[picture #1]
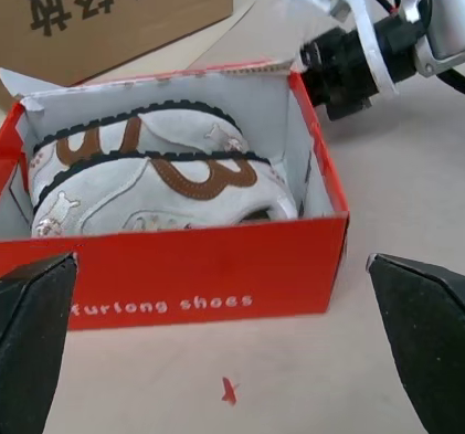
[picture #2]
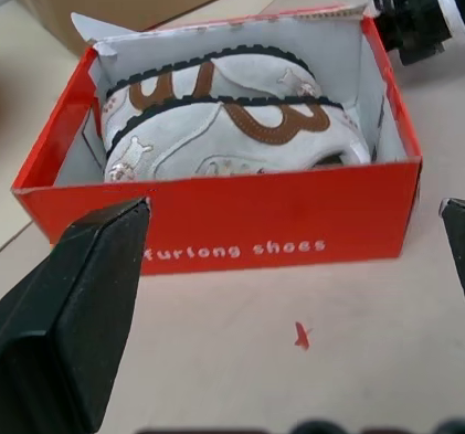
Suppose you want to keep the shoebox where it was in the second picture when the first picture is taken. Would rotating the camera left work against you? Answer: no
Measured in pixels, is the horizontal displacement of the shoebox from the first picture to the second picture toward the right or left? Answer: right
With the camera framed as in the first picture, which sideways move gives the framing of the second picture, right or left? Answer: left
